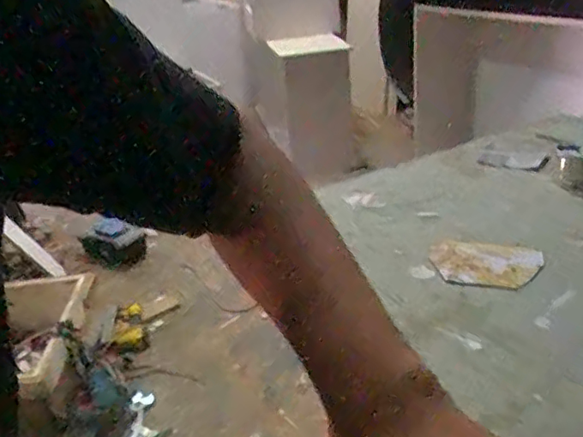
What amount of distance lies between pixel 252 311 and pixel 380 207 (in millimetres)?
1185

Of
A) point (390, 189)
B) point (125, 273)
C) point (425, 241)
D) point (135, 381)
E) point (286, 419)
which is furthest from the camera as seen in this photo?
point (125, 273)

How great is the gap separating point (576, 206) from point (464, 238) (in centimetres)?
28.5

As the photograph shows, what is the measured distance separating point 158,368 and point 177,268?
523mm

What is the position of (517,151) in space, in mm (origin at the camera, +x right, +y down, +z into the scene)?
(485, -144, 1197)

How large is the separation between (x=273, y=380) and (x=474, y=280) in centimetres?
115.1

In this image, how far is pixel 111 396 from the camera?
5.876 feet

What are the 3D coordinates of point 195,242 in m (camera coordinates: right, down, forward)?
(-0.411, 0.104, 2.437)

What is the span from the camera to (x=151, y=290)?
2296mm

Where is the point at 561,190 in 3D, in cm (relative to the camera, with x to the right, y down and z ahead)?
(49.4, -5.1, 101.6)

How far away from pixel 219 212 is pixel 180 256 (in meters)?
2.130

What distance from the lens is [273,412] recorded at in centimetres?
169.1

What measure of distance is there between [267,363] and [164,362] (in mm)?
385

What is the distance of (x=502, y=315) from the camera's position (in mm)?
703

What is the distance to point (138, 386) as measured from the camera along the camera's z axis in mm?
1858

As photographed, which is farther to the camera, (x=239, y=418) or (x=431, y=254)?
(x=239, y=418)

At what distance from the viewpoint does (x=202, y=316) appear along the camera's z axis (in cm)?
214.2

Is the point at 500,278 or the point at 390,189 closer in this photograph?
the point at 500,278

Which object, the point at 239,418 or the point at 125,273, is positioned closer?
the point at 239,418

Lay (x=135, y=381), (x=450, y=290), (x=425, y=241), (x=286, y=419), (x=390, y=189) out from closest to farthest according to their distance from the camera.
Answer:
(x=450, y=290)
(x=425, y=241)
(x=390, y=189)
(x=286, y=419)
(x=135, y=381)

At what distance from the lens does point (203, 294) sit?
2246 mm

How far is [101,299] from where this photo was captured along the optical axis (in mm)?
2263

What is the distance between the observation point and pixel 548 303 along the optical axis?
2.352 ft
